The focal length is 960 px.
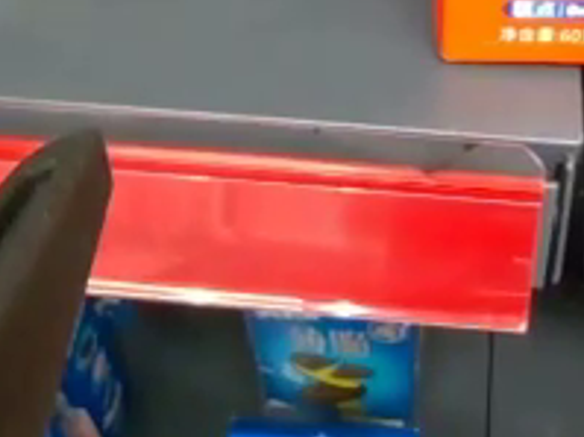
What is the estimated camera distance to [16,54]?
0.254 meters

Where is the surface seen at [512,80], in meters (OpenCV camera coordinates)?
(0.054, -0.034, 0.233)

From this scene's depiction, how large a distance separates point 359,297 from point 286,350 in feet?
1.091

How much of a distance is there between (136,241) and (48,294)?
0.138m

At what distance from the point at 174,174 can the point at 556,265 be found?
0.094m

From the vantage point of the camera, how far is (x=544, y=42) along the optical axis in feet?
0.751

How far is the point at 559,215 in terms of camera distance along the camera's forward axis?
0.739 ft

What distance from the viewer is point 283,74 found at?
0.241m

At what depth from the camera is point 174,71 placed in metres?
0.245

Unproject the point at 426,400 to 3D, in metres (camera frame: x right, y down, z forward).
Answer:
(0.087, 0.117, 0.620)

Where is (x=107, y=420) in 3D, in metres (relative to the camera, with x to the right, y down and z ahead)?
(-0.108, 0.121, 0.600)

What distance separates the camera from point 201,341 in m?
0.653

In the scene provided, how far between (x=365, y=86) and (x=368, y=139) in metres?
0.016

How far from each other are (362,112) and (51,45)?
83mm

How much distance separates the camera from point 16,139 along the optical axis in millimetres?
243

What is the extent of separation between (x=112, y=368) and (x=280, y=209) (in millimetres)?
415

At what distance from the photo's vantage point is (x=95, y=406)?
0.581 metres

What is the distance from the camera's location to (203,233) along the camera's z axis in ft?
0.778
